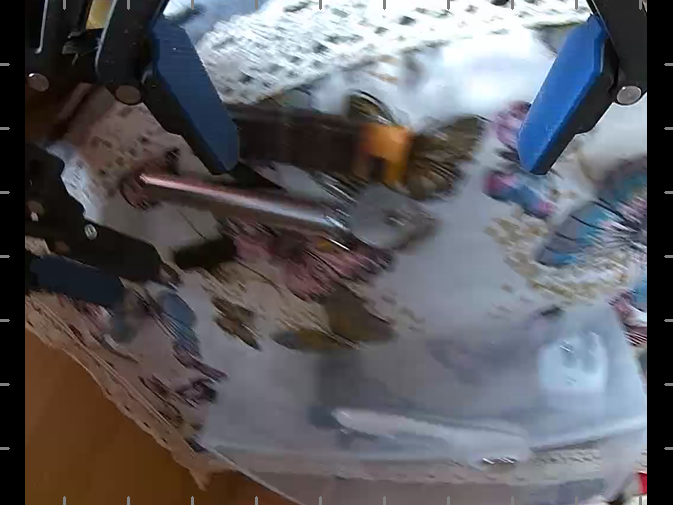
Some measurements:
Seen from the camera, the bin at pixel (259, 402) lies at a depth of 210 millimeters.
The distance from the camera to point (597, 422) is 104 millimeters.
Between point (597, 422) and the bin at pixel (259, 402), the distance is 187 millimeters.
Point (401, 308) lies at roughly 182 millimeters from the camera.
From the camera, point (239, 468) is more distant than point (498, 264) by 62 millimeters.
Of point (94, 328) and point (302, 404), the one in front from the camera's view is point (302, 404).
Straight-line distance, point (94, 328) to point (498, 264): 331 millimeters.
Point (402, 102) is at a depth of 122 millimeters.
